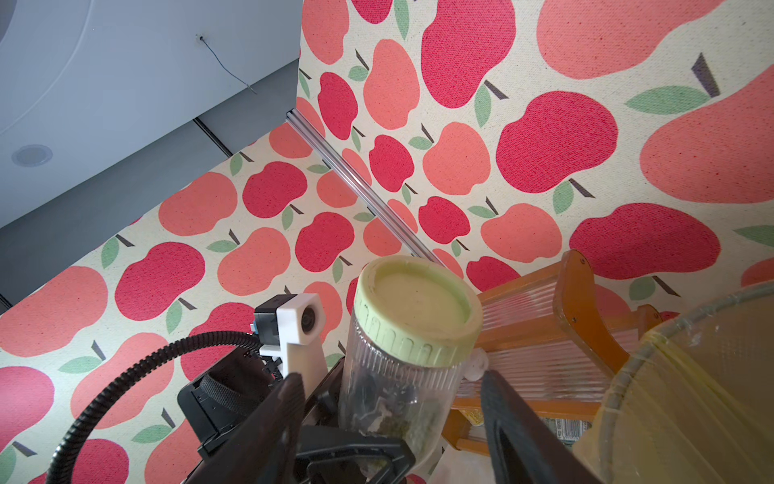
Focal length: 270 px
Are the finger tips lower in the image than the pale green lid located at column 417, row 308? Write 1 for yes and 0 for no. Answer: 1
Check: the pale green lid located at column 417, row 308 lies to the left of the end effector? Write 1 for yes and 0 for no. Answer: 0
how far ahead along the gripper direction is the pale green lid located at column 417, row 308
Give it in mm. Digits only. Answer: 60
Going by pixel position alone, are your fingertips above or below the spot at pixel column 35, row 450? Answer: above
